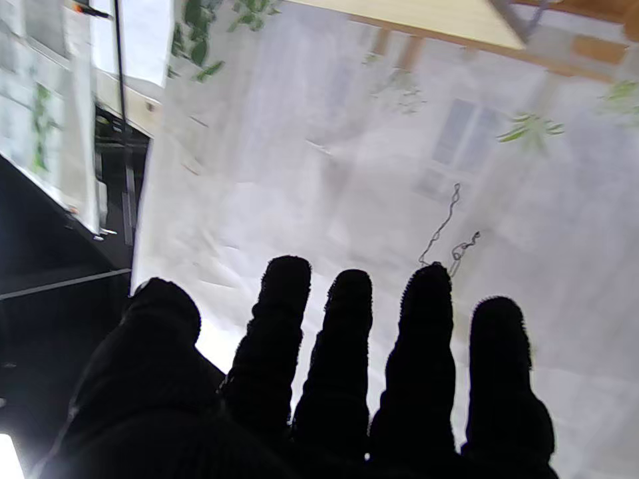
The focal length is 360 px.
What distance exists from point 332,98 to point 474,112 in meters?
0.249

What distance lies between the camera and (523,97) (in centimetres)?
52.2

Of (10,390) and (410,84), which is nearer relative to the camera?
(410,84)

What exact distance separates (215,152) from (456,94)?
57.6 centimetres

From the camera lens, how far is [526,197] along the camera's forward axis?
0.543 m

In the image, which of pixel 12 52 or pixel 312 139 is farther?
pixel 12 52

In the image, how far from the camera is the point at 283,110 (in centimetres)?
74.6

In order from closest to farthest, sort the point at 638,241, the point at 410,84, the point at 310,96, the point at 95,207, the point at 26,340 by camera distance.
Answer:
1. the point at 638,241
2. the point at 410,84
3. the point at 310,96
4. the point at 95,207
5. the point at 26,340

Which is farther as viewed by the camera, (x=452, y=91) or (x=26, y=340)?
(x=26, y=340)

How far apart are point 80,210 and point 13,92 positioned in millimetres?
682

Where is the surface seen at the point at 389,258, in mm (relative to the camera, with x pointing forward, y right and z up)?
(655, 125, -35)

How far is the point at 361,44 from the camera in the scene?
2.077ft

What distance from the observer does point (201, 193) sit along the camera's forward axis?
37.80 inches

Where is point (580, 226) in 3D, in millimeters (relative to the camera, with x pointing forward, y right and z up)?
(513, 368, 18)

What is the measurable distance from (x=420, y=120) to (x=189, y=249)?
0.700 meters

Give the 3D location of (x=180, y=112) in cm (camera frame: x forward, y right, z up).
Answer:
(97.9, -37.0, 33.7)

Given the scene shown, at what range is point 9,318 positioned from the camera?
3161 mm

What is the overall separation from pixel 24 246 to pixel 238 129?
13.064 ft

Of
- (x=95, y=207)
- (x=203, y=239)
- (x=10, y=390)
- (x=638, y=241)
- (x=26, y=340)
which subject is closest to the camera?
(x=638, y=241)

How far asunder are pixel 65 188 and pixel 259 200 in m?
1.320

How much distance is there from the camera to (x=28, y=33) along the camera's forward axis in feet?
5.032

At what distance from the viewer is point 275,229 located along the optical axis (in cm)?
79.7

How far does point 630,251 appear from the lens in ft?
1.604
